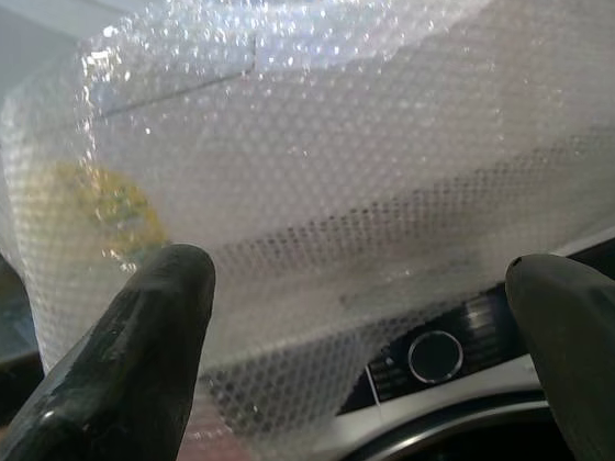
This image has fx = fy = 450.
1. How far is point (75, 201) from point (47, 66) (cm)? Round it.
Looks like 7 cm.
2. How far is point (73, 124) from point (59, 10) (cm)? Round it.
Looks like 6 cm.
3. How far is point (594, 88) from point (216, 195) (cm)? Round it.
Looks like 24 cm.
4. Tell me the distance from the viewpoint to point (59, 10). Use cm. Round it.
Depth: 22 cm.
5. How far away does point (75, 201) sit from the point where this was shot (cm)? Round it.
Point (75, 201) sits about 25 cm away.
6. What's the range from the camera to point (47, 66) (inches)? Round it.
Approximately 9 in.
